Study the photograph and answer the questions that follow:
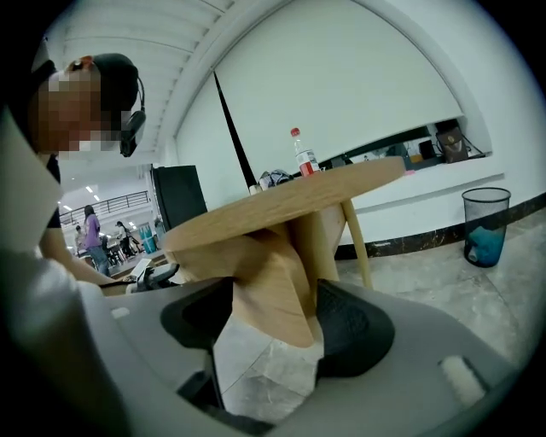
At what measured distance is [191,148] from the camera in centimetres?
169.4

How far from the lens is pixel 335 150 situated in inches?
28.98

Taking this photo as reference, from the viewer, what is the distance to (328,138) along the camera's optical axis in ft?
2.42

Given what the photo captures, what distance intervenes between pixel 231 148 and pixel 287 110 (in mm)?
686

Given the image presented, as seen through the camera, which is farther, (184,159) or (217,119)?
(184,159)

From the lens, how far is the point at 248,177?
4.122ft

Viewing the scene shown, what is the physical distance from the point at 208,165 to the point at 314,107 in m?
1.41

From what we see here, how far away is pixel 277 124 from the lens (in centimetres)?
91.1

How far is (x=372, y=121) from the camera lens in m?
0.54

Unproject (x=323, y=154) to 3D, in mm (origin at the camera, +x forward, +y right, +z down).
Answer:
(796, 327, -417)

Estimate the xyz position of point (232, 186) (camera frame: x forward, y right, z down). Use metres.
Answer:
(1.358, -0.477, -0.327)

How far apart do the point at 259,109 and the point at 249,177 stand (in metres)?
0.66

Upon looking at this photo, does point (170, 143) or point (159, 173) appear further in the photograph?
point (170, 143)

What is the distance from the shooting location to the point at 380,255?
56.2cm

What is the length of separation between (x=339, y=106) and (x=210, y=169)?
5.089 ft

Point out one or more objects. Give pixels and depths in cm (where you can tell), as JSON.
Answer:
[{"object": "bottle", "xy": [304, 154], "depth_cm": 38.3}, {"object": "table leg", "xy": [357, 230], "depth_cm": 37.3}, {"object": "bin", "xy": [485, 215]}, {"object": "drawer", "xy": [274, 274]}]

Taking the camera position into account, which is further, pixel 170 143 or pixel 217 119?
pixel 170 143

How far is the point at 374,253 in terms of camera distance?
1.908 ft
